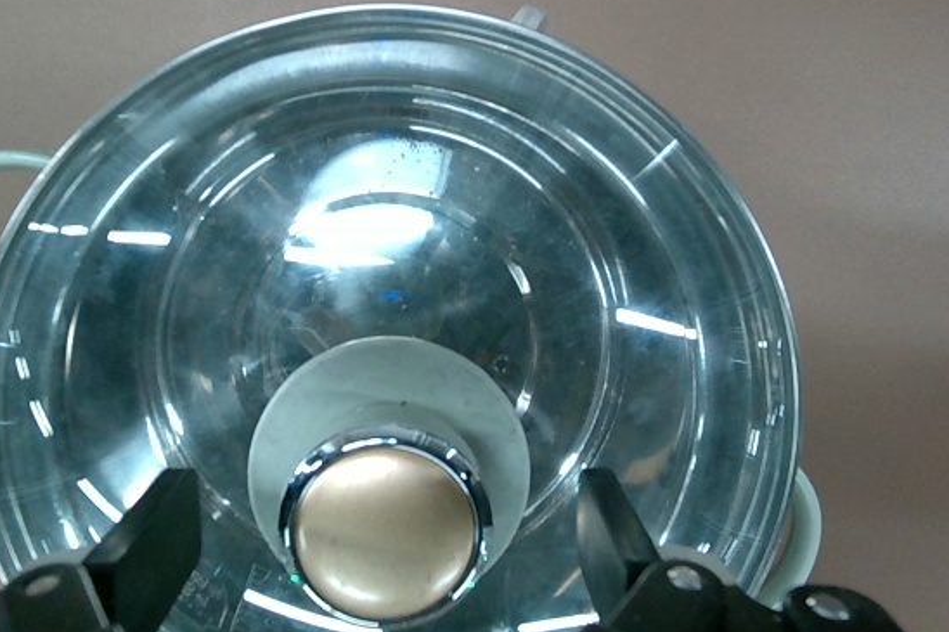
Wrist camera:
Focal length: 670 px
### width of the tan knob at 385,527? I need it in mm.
38 mm

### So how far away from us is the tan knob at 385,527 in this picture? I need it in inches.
5.4 in

